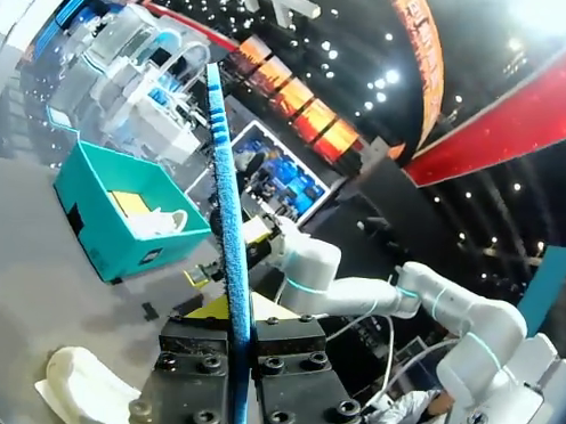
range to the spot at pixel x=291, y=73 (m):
5.42
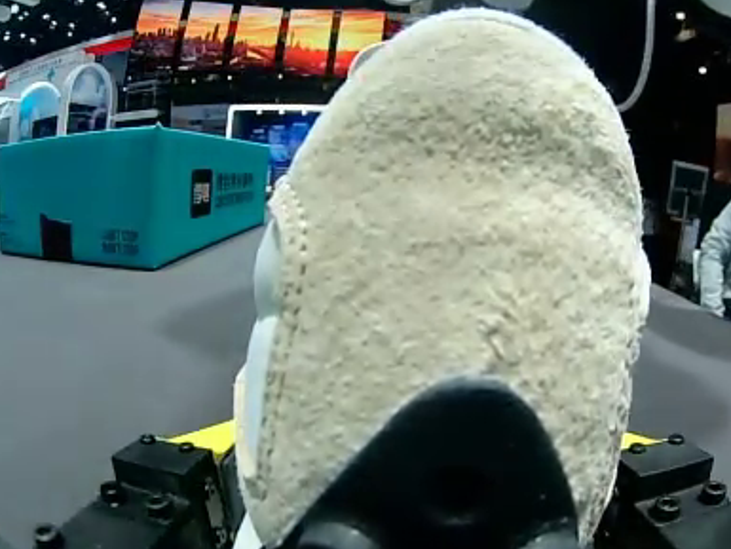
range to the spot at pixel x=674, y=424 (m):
0.14
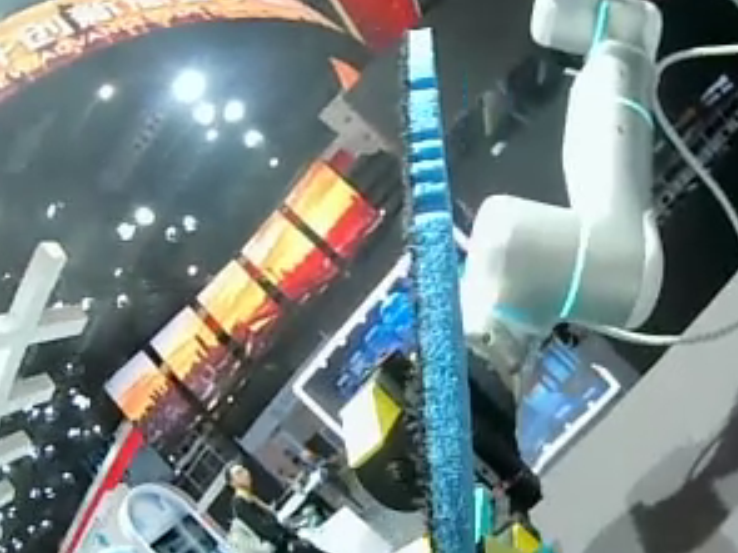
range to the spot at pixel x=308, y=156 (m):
5.98
